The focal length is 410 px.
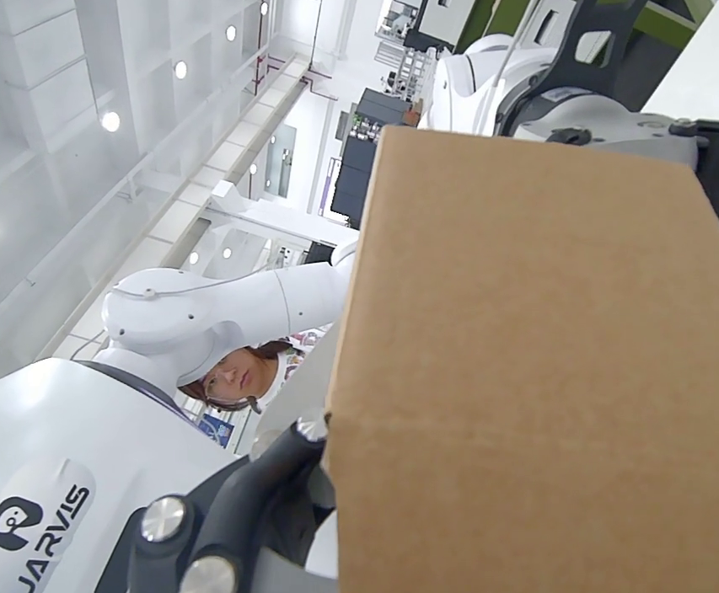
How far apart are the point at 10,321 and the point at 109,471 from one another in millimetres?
5348

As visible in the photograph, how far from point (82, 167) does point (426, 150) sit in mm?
5915

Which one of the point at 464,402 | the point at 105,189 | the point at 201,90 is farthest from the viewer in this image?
the point at 201,90

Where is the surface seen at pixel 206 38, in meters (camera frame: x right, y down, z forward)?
(-2.288, -3.844, 5.966)

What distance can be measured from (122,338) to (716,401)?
0.48 metres

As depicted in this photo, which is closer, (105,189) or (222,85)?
(105,189)

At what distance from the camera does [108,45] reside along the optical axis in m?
4.59

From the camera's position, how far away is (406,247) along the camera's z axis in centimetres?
8.0

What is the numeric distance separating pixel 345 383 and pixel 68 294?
5956mm

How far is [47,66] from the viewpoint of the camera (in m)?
4.07

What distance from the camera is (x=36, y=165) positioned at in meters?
4.31

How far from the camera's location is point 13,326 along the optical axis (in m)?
4.32

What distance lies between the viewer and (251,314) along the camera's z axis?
0.48 m

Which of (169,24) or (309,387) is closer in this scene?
(309,387)

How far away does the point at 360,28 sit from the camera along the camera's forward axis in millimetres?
6574

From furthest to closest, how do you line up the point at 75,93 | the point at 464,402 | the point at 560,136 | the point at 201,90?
the point at 201,90 → the point at 75,93 → the point at 560,136 → the point at 464,402

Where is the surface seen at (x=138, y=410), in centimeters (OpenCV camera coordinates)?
(-19.7, 10.0, 35.4)

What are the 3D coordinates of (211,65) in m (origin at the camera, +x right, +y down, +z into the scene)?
(-2.313, -3.576, 6.222)

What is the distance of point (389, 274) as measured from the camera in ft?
0.25

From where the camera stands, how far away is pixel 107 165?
5.08m

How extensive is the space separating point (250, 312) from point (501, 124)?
35.3 cm

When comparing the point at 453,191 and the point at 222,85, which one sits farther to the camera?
the point at 222,85

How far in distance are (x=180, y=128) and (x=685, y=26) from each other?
6691 mm
